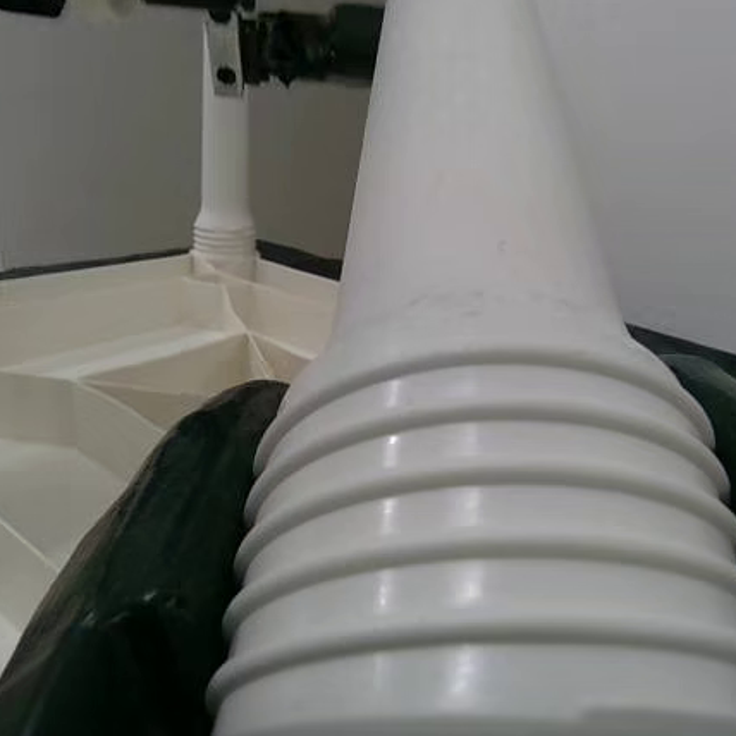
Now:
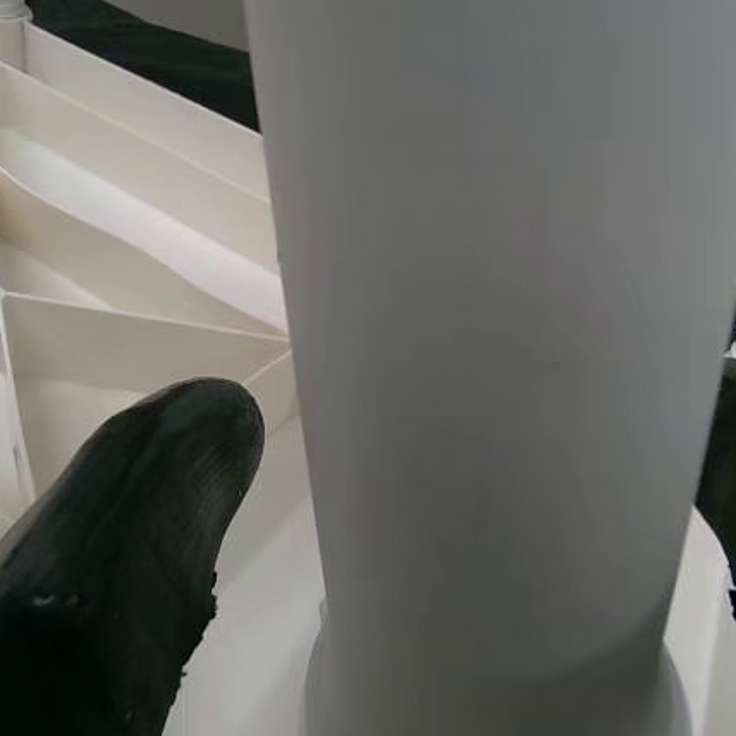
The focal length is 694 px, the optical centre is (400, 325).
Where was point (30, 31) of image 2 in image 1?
[260, 265]
